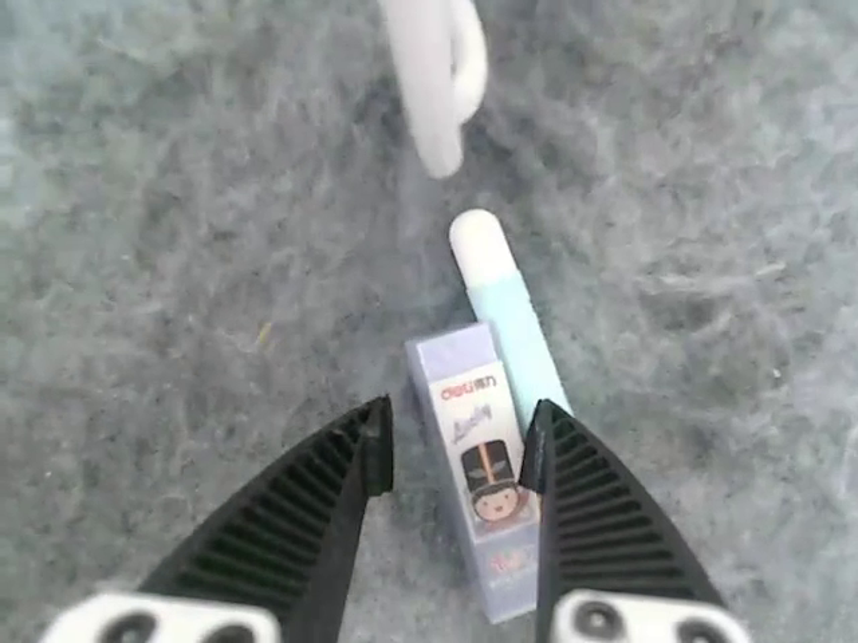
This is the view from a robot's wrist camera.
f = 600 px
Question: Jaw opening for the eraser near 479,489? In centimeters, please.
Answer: 1.9 cm

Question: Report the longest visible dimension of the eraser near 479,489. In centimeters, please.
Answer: 6.3 cm

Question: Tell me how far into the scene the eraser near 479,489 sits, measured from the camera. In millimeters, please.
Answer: 127 mm

